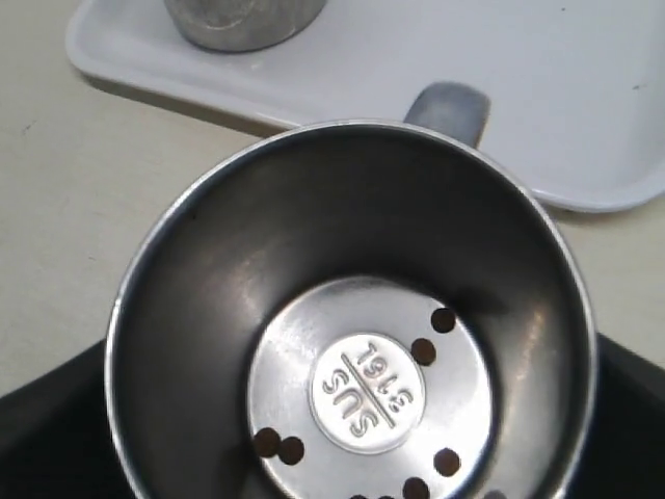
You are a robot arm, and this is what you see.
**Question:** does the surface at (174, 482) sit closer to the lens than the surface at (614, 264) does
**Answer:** yes

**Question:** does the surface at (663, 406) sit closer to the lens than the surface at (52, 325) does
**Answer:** yes

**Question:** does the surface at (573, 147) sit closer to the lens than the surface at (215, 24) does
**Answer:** yes

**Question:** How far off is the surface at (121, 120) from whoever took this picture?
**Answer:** 23.4cm

